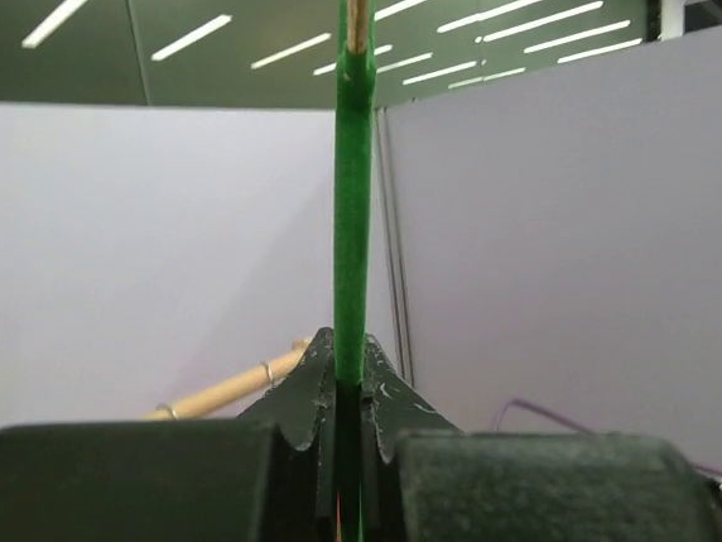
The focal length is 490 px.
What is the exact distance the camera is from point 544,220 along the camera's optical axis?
0.901 meters

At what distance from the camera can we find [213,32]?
1.805 m

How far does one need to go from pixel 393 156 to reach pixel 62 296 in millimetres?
705

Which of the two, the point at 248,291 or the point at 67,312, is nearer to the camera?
the point at 67,312

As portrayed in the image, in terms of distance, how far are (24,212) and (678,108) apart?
92.4 cm

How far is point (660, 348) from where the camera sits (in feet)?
2.677

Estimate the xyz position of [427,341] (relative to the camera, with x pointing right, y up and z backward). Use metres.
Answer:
(0.152, -0.162, -1.126)

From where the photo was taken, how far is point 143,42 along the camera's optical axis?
1.634 meters

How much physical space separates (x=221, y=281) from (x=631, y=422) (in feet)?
2.494

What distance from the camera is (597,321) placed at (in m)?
0.874

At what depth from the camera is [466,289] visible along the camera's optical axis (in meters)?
1.035

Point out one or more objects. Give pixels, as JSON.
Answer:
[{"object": "green bar", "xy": [352, 229]}]

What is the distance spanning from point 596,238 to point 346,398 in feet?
2.793

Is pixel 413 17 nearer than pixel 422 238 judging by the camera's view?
No

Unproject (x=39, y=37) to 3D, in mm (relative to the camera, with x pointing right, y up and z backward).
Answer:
(-950, 691, -1454)

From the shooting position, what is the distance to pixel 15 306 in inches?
23.72

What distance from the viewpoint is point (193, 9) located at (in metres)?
1.747

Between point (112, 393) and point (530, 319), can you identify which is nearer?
point (112, 393)
